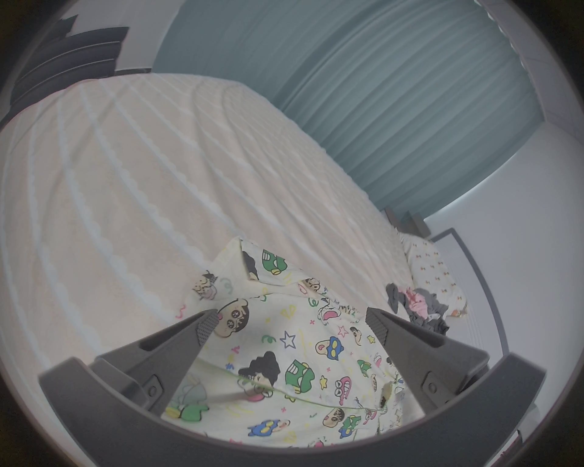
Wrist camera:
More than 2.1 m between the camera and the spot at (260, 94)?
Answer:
no
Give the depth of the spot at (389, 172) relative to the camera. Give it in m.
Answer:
approx. 1.187 m
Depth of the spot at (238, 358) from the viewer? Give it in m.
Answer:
approx. 0.147 m
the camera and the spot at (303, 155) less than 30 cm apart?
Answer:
no
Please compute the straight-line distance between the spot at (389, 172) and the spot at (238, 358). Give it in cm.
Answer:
approx. 154.8 cm
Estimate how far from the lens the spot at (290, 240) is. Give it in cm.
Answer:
approx. 31.1 cm
